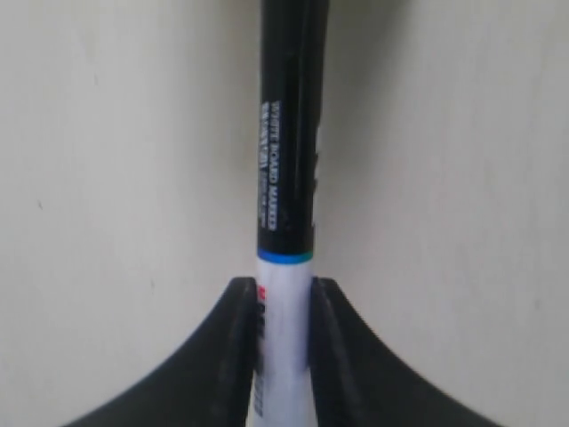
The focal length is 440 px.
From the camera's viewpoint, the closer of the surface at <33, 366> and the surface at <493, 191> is the surface at <493, 191>.
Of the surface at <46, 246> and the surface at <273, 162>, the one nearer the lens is the surface at <273, 162>.
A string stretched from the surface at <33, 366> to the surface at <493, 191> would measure 24.3 cm.
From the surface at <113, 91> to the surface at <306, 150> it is 9.3 cm.
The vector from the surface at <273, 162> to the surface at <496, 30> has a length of 6.3 cm.
